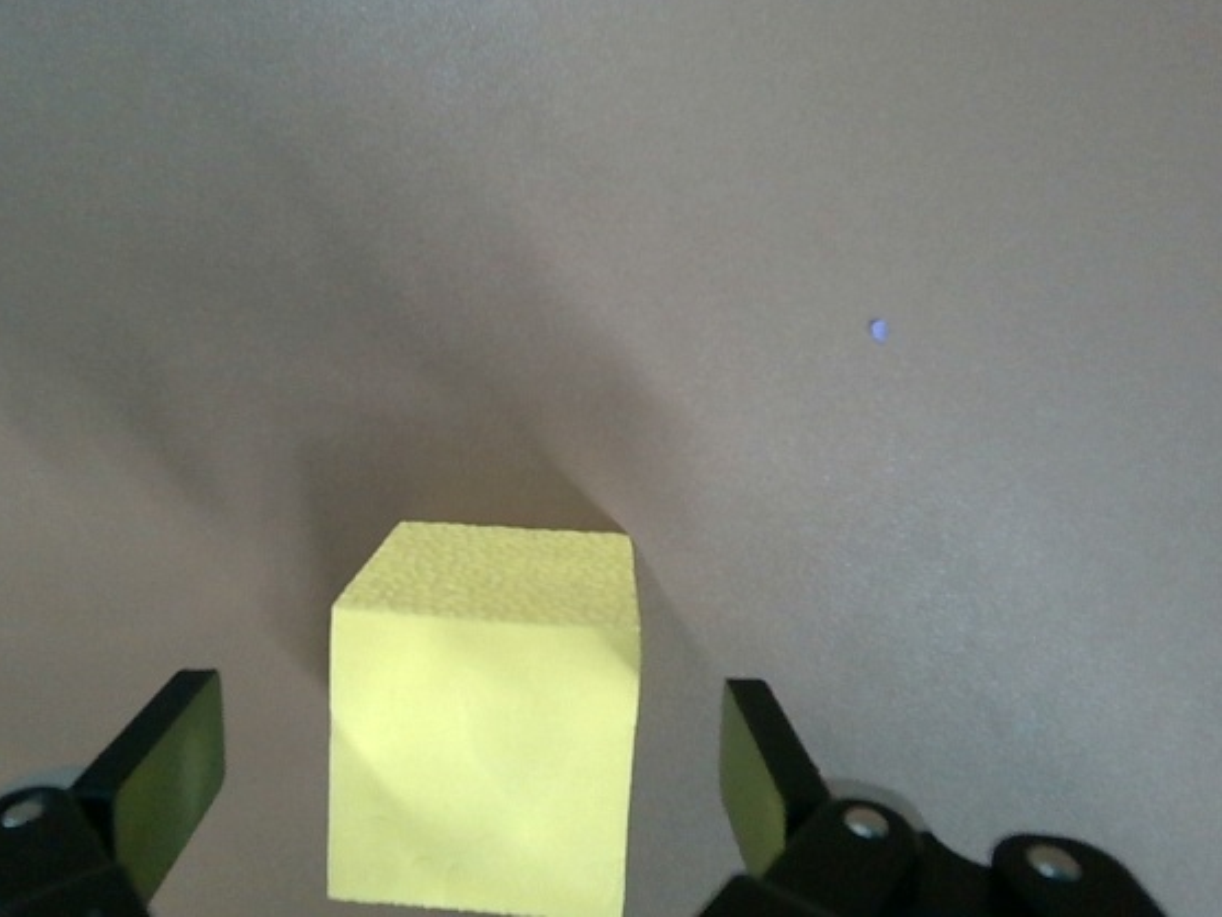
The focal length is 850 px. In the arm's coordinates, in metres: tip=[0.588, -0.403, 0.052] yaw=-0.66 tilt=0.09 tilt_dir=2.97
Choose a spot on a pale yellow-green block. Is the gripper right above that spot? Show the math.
Pale yellow-green block: at (483, 641)
Spot straight below the gripper: (473, 721)
Offset right in the image ≈ 0.003 m
Offset up in the image ≈ 0.017 m
Image right, in the arm's axes = (cos(yaw), sin(yaw)) = (cos(-0.66), sin(-0.66)) = (0.790, -0.613)
Image up, in the arm's axes = (-sin(yaw), cos(yaw)) = (0.613, 0.790)
Move = offset right · image right + offset up · image up = 0.003 · (0.790, -0.613) + 0.017 · (0.613, 0.790) = (0.013, 0.012) m
Target = tip + move = (0.588, -0.403) + (0.013, 0.012) = (0.601, -0.391) m
Length of the move = √(0.013² + 0.012²) = 0.018 m
Lined up (within 0.02 m)? 0.018 < 0.02, so yes
